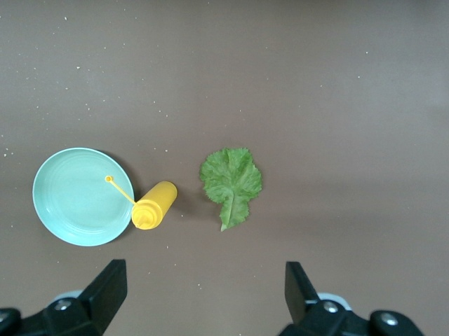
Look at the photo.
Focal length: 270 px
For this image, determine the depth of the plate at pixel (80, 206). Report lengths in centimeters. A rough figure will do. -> Close to 55cm.
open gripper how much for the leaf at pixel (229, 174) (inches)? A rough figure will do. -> I'd say 4in.
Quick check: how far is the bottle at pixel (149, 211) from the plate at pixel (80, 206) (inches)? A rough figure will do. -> About 9in, straight-line.
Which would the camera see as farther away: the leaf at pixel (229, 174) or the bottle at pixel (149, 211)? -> The leaf is further away.
